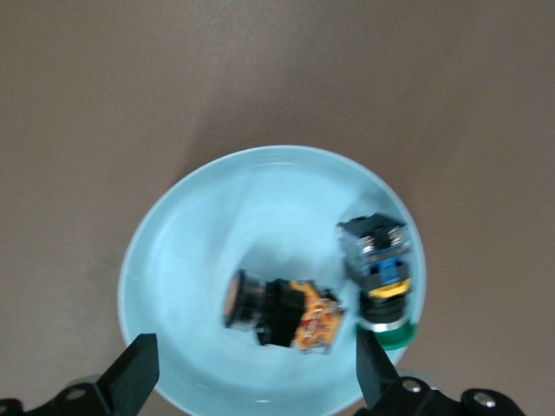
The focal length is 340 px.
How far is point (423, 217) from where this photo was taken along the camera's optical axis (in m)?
0.229

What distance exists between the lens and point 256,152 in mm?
183

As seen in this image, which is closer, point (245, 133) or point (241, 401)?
point (245, 133)

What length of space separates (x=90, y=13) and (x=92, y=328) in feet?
0.593

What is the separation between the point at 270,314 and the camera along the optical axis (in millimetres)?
191

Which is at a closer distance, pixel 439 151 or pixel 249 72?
pixel 249 72

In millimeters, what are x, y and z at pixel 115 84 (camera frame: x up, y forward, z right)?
(70, 182, -90)

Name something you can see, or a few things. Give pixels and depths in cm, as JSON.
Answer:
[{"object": "light blue plate", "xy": [174, 251], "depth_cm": 20.3}, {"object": "orange switch", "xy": [282, 313], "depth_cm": 19.0}]

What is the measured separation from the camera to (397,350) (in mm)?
224

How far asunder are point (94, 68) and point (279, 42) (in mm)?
102

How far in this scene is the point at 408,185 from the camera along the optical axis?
22.3cm

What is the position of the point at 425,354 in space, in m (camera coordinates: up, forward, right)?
(-0.109, 0.253, 0.110)

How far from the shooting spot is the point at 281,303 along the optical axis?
0.190 m

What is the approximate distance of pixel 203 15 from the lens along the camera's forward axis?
0.182 meters

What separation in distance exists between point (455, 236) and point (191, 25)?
8.53 inches

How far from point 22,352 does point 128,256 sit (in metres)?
0.099

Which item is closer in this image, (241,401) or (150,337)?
(150,337)

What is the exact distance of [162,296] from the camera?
0.679 feet
